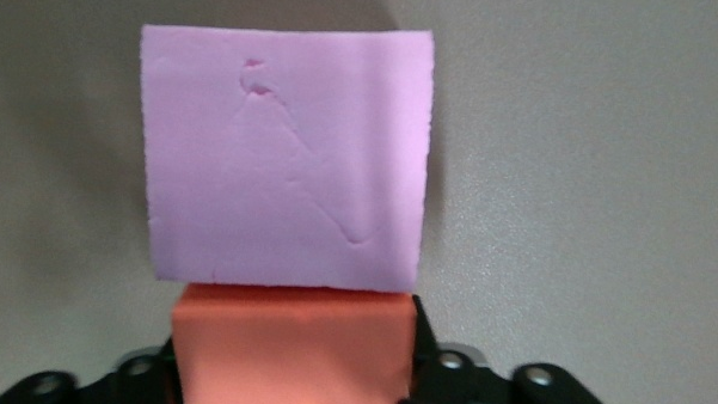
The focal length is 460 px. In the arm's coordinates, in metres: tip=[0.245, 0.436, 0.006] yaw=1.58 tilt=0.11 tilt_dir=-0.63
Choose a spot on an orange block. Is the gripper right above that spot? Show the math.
Orange block: pixel (294, 352)
Going straight down, the gripper lands at: (308, 313)
Offset right in the picture ≈ 0.003 m
Offset up in the picture ≈ 0.020 m (as if seen from straight overhead; perspective puts the point's pixel below the landing spot)
Picture right, in the arm's axes = (cos(yaw), sin(yaw)) = (cos(1.58), sin(1.58)) = (-0.009, 1.000)
Picture up, in the arm's axes = (-sin(yaw), cos(yaw)) = (-1.000, -0.009)
Move = offset right × picture right + offset up × picture up = 0.003 × (-0.009, 1.000) + 0.020 × (-1.000, -0.009) = (-0.020, 0.003) m
Goal = tip + move = (0.245, 0.436) + (-0.020, 0.003) = (0.225, 0.439) m
Length of the move = √((-0.020)² + 0.003²) = 0.02022 m
Lined up (within 0.02 m)? 0.02022 ≥ 0.02, so no
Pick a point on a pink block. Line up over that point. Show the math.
Pink block: pixel (289, 157)
Going straight down, the gripper lands at: (308, 313)
Offset right in the picture ≈ 0.004 m
Offset up in the picture ≈ 0.068 m
Picture right, in the arm's axes = (cos(yaw), sin(yaw)) = (cos(1.58), sin(1.58)) = (-0.009, 1.000)
Picture up, in the arm's axes = (-sin(yaw), cos(yaw)) = (-1.000, -0.009)
Move = offset right × picture right + offset up × picture up = 0.004 × (-0.009, 1.000) + 0.068 × (-1.000, -0.009) = (-0.068, 0.003) m
Goal = tip + move = (0.245, 0.436) + (-0.068, 0.003) = (0.177, 0.439) m
Length of the move = √((-0.068)² + 0.003²) = 0.068 m
Lined up before the move (within 0.02 m)? 0.068 ≥ 0.02, so no
